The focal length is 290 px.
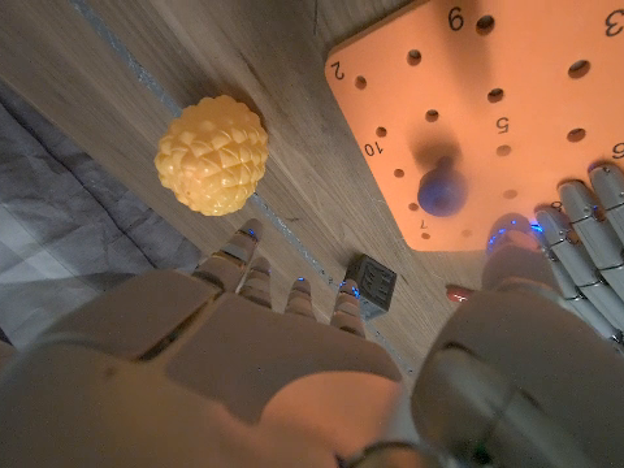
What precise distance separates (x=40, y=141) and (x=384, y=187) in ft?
1.584

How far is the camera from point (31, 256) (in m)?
0.428

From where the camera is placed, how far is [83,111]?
0.384 m

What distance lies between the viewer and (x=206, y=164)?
0.224 meters

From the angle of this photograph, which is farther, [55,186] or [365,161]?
[55,186]

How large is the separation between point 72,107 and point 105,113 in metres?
0.057

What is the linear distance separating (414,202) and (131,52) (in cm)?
29.0

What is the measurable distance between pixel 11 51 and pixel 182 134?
11.68 inches

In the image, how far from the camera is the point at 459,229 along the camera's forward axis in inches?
10.51

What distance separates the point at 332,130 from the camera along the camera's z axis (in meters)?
0.256

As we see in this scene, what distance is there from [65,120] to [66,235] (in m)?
0.151

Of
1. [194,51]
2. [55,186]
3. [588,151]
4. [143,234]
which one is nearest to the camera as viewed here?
[588,151]

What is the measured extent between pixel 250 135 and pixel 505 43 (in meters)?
0.184

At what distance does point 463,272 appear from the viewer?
323 mm

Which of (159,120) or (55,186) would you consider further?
(55,186)

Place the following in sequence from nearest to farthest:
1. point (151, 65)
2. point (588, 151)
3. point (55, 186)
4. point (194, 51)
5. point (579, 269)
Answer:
point (588, 151), point (579, 269), point (194, 51), point (151, 65), point (55, 186)

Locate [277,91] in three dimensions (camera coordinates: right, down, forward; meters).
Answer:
(-0.028, -0.110, 0.251)

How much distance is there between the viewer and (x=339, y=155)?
272mm

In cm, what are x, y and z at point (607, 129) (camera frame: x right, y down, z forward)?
(17.5, -5.7, 16.4)

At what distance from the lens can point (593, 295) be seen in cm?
20.5

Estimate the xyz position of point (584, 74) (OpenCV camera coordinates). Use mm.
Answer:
(148, -80, 152)

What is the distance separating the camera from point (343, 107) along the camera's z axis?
0.731ft

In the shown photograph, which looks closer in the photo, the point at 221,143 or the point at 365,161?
the point at 221,143
